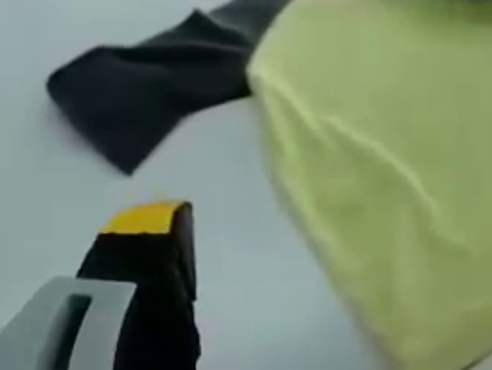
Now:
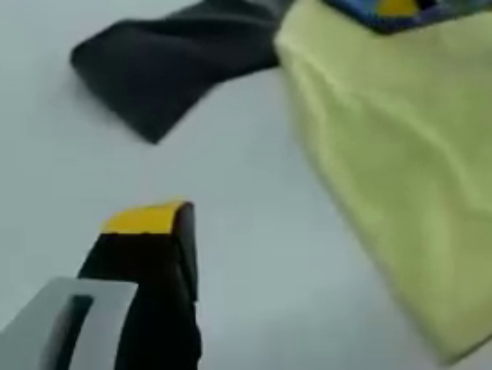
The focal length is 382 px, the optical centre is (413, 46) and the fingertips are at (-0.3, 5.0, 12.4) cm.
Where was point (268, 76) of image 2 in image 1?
[240, 106]
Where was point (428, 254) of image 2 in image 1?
[398, 289]
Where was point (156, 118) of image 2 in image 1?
[130, 149]
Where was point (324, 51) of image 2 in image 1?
[296, 79]
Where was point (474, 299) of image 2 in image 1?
[445, 334]
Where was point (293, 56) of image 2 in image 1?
[265, 85]
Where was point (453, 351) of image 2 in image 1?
out of view
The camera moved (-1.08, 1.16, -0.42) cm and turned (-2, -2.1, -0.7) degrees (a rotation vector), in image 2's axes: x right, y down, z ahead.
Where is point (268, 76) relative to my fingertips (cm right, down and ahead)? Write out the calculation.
Same point in image 1: (240, 106)
Lens distortion: too large to triangulate
Depth by eye ~ 27.2 cm
Right of the camera ~ -10.9 cm
Down from the camera ~ 2.2 cm
Offset = (right, down, depth) - fingertips = (-10.9, 2.2, 27.2) - (-0.3, 5.0, 12.4) = (-10.6, -2.8, 14.8) cm
If I closed now, would that point be between the fingertips? no
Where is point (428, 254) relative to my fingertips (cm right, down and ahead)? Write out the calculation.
Same point in image 1: (398, 289)
Lens distortion: too large to triangulate
Depth by eye ~ 17.4 cm
Right of the camera ~ 0.8 cm
Down from the camera ~ 10.5 cm
Offset = (right, down, depth) - fingertips = (0.8, 10.5, 17.4) - (-0.3, 5.0, 12.4) = (1.1, 5.5, 5.0) cm
If I closed now, would that point be between the fingertips? no
